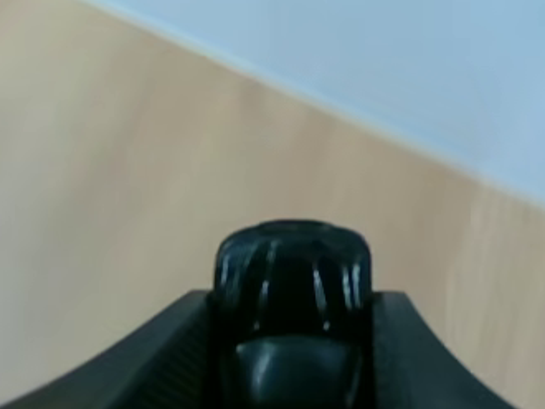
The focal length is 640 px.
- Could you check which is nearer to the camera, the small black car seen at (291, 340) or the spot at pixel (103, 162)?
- The small black car seen at (291, 340) is nearer the lens.
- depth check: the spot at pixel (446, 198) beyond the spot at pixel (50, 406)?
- yep
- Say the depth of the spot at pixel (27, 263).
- Estimated at 0.310 metres.
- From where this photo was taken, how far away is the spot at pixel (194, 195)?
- Depth: 0.323 metres.
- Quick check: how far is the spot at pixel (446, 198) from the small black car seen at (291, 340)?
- The distance is about 0.240 metres.
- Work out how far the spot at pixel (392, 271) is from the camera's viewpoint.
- 0.313 metres or so.
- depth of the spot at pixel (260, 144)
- That's 0.334 metres.
